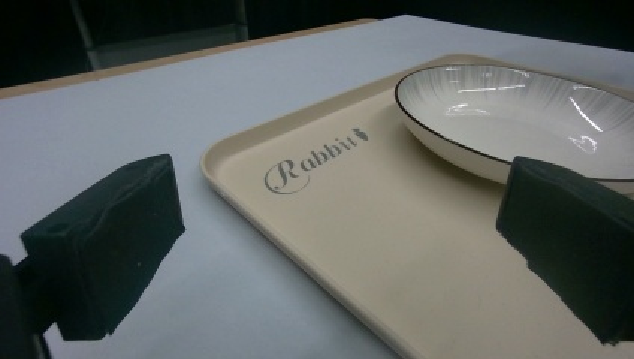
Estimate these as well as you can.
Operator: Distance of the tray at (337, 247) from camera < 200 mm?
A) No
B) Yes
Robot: B
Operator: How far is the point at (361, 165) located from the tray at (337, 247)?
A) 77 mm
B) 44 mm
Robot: A
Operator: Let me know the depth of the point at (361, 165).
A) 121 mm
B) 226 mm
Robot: B
